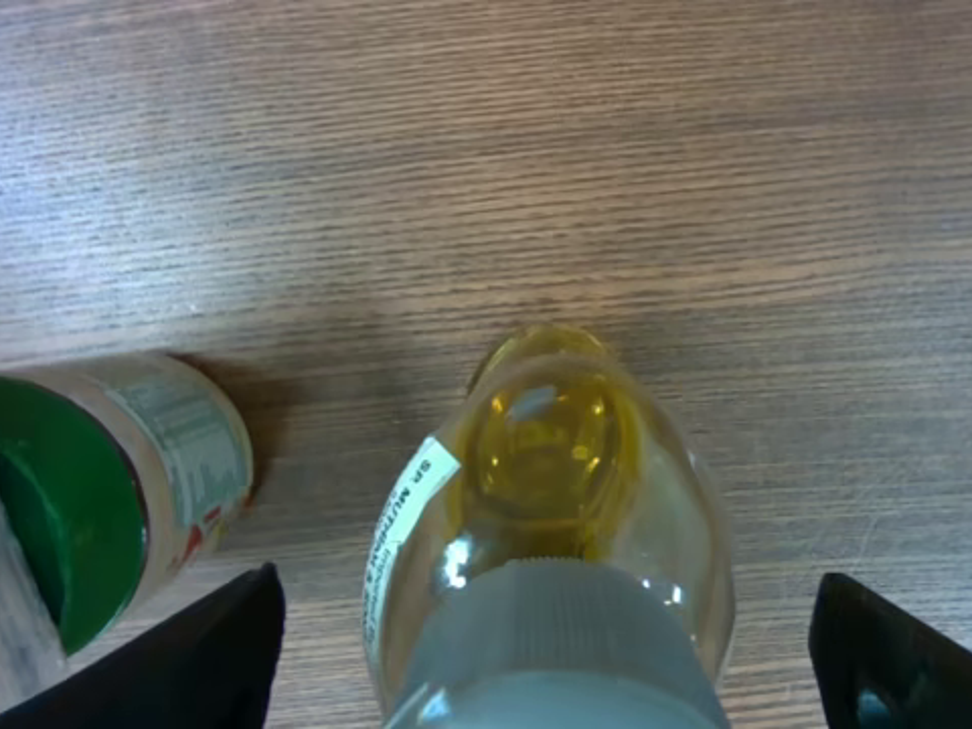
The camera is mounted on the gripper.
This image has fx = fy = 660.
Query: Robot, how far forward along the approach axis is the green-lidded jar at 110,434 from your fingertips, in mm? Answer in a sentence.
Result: The along-axis distance from the fingertips to the green-lidded jar at 110,434 works out to 50 mm.
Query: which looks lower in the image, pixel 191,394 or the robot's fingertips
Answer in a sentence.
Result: The robot's fingertips are lower in the image.
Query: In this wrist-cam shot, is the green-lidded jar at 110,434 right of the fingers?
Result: No
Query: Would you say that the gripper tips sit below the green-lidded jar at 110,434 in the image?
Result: Yes.
